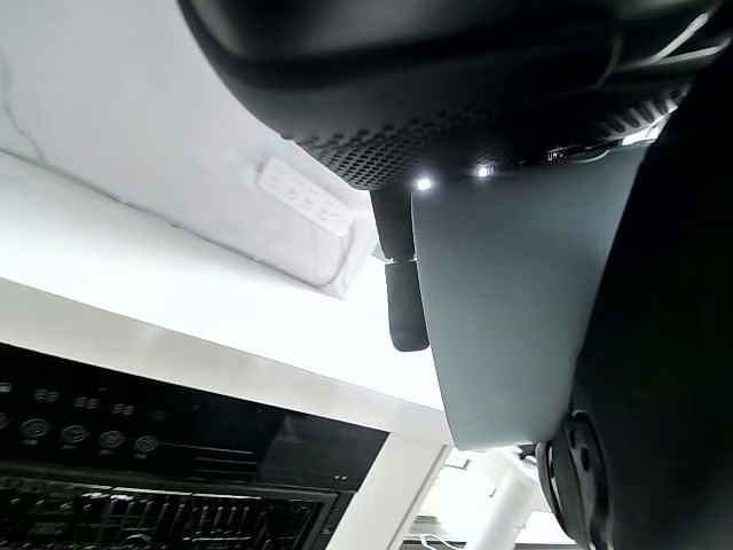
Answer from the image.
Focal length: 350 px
Of pixel <356, 157> and pixel <472, 291>, the camera is closer to pixel <356, 157>.
Pixel <469, 253> appears at a camera distance of 8cm.
As for pixel <37, 245> and pixel <502, 151>, the farther away is pixel <37, 245>.
The camera is separated from pixel <241, 99> by 5cm.
